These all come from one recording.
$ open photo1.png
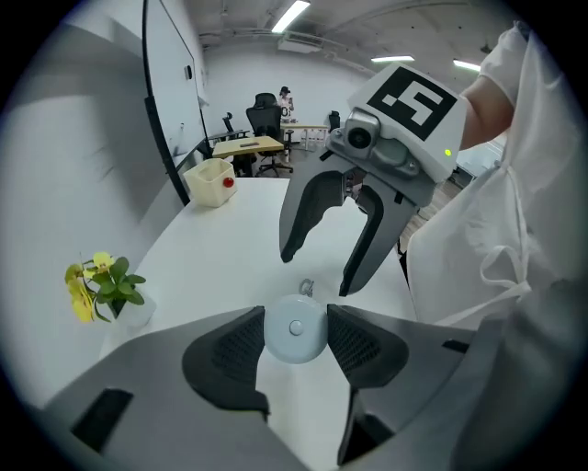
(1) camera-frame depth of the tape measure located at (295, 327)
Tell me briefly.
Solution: 8.6 cm or so.
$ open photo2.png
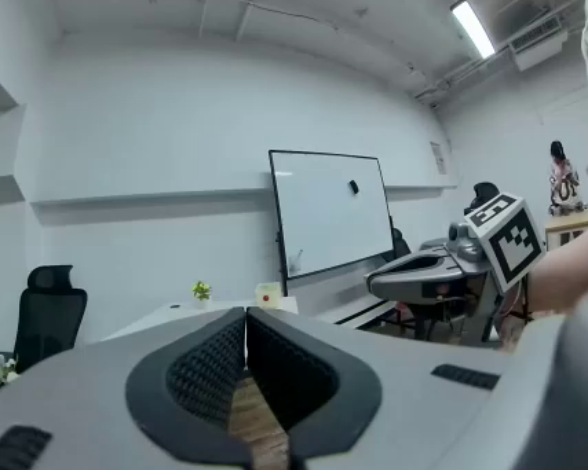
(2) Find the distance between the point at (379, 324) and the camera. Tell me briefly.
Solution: 222.3 cm or so.
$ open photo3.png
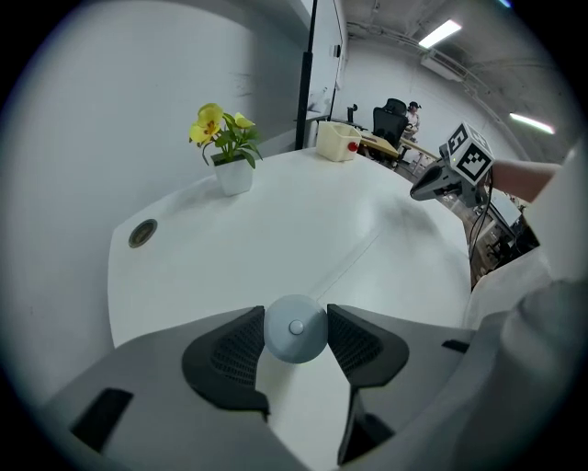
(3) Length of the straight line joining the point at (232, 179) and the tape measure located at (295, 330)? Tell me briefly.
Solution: Just about 24.2 cm.
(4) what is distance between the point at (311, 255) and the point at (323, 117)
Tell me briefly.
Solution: ~138.1 cm
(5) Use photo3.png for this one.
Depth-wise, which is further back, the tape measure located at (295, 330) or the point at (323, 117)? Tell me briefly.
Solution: The point at (323, 117) lies farther out.
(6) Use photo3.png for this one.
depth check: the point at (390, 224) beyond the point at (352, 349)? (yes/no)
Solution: yes
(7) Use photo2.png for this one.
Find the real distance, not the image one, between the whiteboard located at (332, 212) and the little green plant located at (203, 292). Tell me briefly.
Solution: About 110.4 cm, straight-line.
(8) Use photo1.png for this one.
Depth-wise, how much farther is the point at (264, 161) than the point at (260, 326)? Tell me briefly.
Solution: by 252.2 cm
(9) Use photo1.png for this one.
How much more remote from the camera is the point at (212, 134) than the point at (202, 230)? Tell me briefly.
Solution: Just about 260.2 cm.
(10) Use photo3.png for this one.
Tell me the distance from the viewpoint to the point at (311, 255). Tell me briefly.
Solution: That's 18.5 cm.
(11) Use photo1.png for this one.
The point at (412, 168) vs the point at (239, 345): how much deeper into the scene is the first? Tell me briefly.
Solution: By about 2.1 cm.
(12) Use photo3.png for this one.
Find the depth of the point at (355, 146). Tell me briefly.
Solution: The point at (355, 146) sits about 36.6 cm away.
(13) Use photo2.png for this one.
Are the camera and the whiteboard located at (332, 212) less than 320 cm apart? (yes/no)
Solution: yes
